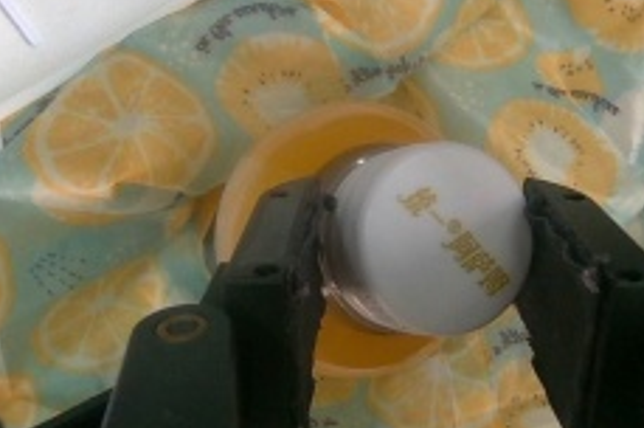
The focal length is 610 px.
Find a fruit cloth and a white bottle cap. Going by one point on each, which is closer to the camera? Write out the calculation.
Fruit cloth: at (445, 12), depth ≈ 20.8 cm
White bottle cap: at (428, 229), depth ≈ 9.0 cm
Depths: 9.0 < 20.8
Answer: white bottle cap
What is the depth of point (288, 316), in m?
0.075
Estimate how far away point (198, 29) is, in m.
0.181
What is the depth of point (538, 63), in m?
0.230
